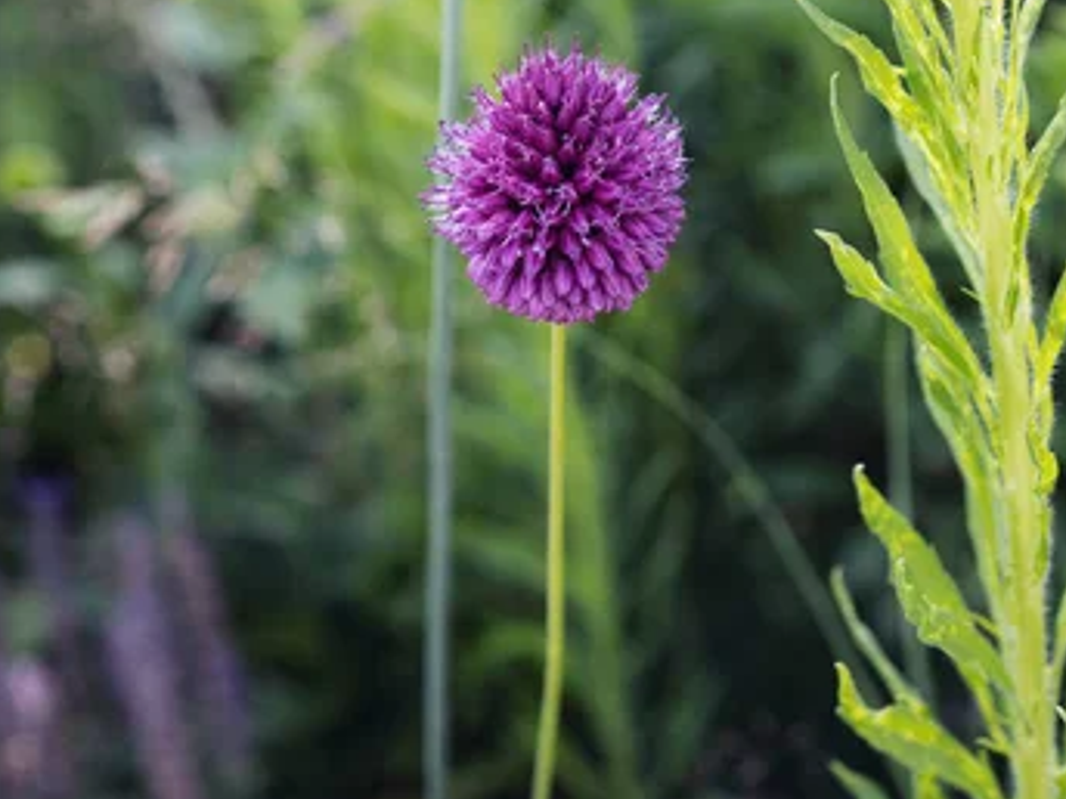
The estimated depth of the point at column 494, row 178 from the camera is 29.4 centimeters.
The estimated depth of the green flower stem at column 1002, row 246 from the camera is 25.8 centimeters.
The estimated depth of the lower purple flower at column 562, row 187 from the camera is 29.2 centimeters.
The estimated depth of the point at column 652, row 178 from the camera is 29.2 centimeters.
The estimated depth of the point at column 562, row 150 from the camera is 29.4 centimeters.
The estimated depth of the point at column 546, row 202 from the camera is 29.4 centimeters.
